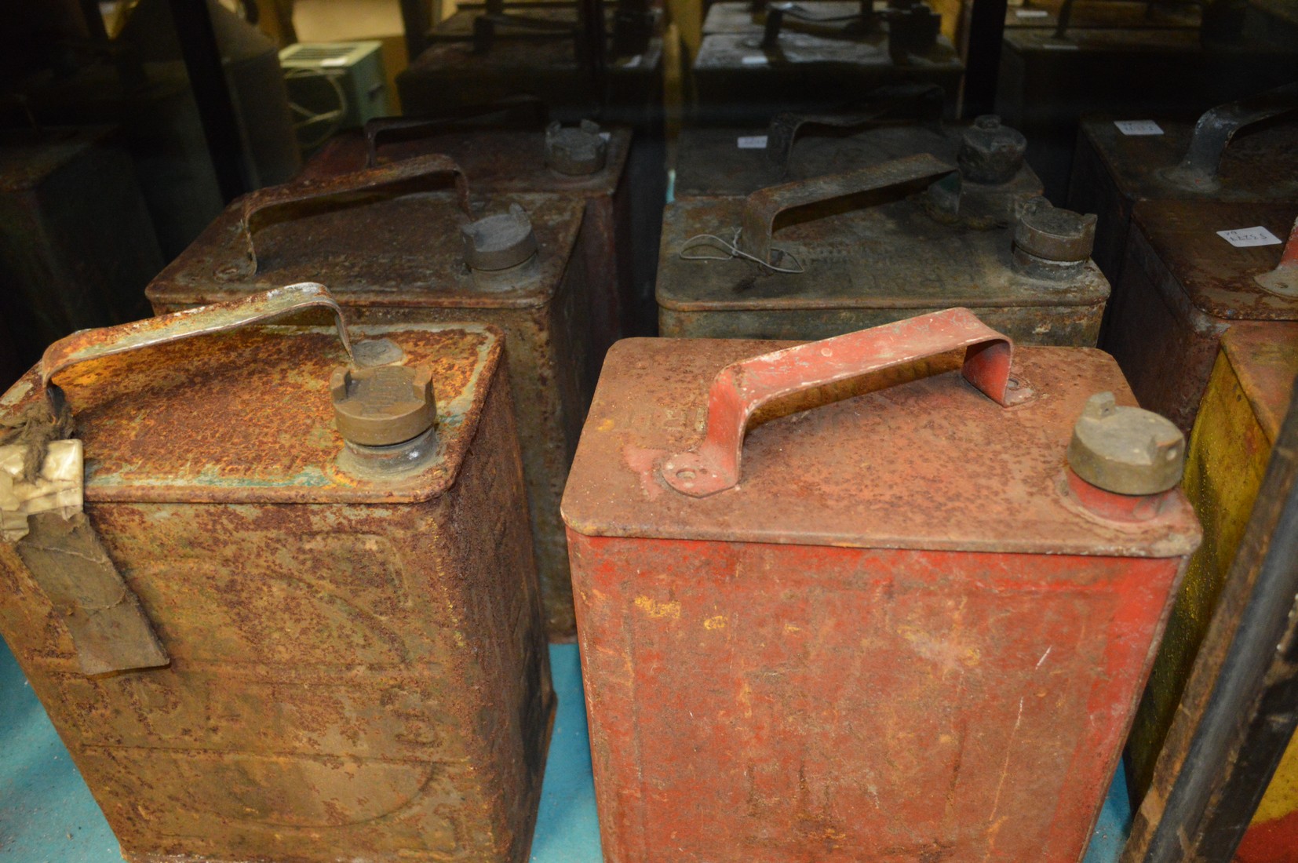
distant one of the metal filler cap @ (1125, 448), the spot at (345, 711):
spot at (345, 711)
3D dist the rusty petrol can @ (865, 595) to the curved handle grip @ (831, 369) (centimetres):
9
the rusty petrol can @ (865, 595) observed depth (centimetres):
57
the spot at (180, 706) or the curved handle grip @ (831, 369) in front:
curved handle grip @ (831, 369)
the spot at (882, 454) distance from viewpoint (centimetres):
59
